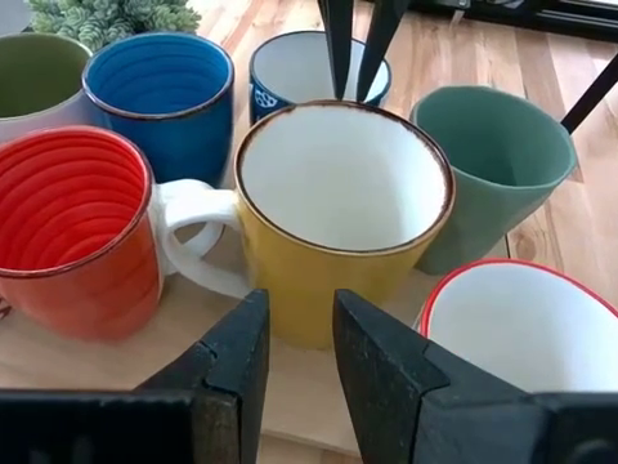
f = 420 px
Euclidean distance to the teal mug at (506, 146) from fingertips = 22.2 cm
the red mug at (54, 201) left/right from fingers = left by 12.4 cm
remaining stroke from the gripper tips to the red mug at (54, 201) = 11.6 cm
